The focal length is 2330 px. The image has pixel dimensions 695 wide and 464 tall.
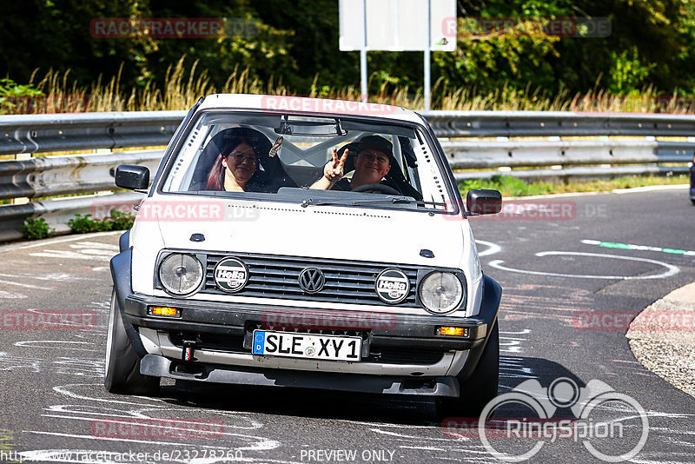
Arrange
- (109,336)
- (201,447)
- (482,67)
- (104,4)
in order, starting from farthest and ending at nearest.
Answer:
(482,67)
(104,4)
(109,336)
(201,447)

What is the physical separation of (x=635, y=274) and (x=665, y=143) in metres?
22.9

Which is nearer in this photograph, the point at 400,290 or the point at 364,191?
the point at 400,290

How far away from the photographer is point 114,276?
1132 cm

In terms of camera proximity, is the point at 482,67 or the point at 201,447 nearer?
the point at 201,447

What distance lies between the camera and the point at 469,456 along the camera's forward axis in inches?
396

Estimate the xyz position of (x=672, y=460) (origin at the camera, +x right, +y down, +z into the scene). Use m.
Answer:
(1.45, 1.01, 10.34)

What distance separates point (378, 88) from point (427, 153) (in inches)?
1940

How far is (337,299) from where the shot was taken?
35.0 feet

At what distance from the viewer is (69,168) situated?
963 inches

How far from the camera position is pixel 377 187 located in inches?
510

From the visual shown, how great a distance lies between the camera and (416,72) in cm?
6750

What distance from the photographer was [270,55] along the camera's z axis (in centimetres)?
5406

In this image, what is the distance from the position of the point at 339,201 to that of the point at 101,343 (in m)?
2.82

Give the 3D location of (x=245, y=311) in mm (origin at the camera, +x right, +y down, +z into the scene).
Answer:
(-463, 361, 10547)

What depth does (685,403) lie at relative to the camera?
13.0 meters

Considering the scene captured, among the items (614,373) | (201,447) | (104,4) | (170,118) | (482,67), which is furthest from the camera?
(482,67)

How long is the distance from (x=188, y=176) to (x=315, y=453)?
3.26 metres

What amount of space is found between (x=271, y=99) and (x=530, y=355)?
9.20 feet

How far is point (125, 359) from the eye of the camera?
11.2 metres

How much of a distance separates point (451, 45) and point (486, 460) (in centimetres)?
3018

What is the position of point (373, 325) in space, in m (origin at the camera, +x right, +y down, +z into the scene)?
(0.12, 0.43, 10.61)

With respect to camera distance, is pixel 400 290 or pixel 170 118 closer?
pixel 400 290
